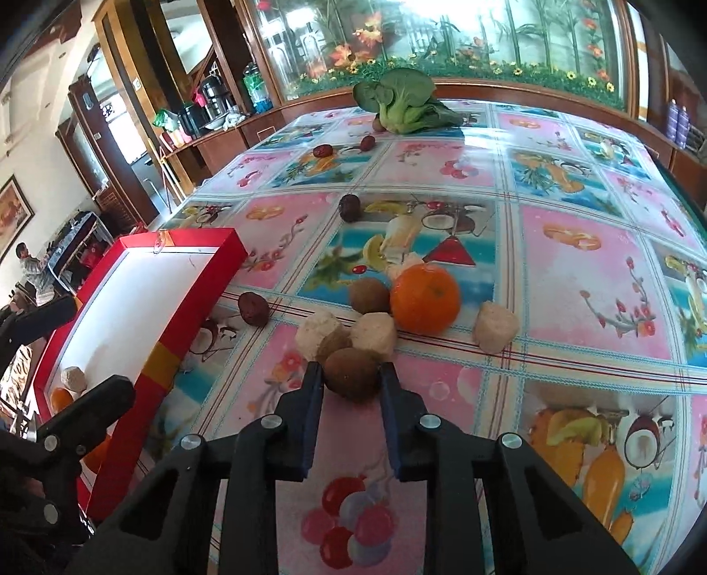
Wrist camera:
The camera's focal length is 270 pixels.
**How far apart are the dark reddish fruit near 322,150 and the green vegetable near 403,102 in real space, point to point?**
13.5cm

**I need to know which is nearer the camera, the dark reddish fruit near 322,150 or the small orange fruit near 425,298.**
the small orange fruit

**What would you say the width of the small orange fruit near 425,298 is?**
3.5cm

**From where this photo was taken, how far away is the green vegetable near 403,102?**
30.1cm

